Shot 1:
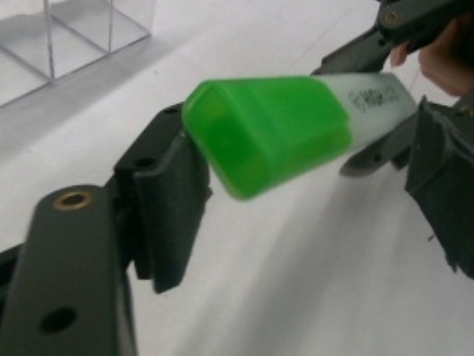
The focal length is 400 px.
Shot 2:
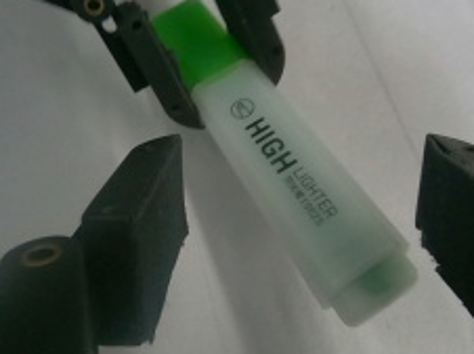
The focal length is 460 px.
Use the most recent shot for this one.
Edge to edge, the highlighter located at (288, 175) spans 2.4 cm.
